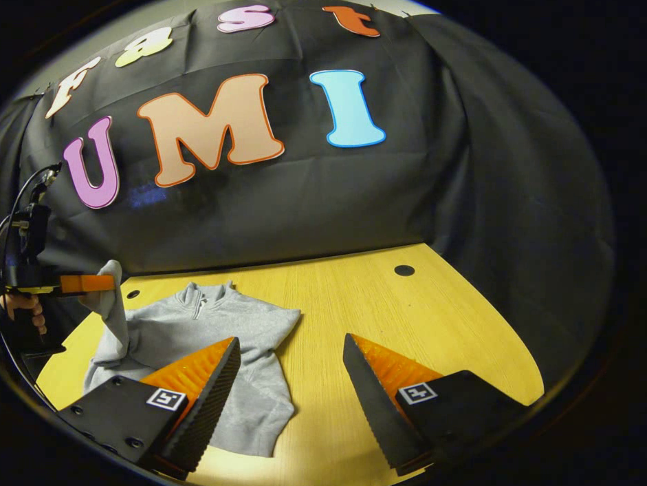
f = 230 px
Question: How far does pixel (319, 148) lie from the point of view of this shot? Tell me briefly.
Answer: Measured from the camera, pixel (319, 148) is 54.4cm away.

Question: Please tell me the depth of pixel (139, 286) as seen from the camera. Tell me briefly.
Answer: Pixel (139, 286) sits 55.9cm from the camera.

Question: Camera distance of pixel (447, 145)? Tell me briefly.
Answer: Pixel (447, 145) appears at a camera distance of 57.0cm.

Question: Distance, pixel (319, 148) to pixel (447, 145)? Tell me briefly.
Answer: Pixel (319, 148) and pixel (447, 145) sit about 42.6cm from each other.

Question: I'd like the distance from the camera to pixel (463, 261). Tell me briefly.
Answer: Pixel (463, 261) lies at roughly 72.0cm from the camera.

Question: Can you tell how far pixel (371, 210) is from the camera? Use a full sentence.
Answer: The distance between the camera and pixel (371, 210) comes out to 61.7cm.

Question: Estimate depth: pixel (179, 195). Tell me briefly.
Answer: In this image, the depth of pixel (179, 195) is roughly 51.3cm.

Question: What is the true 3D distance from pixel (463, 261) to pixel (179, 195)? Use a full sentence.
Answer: A straight line from pixel (463, 261) to pixel (179, 195) would be 98.9cm long.

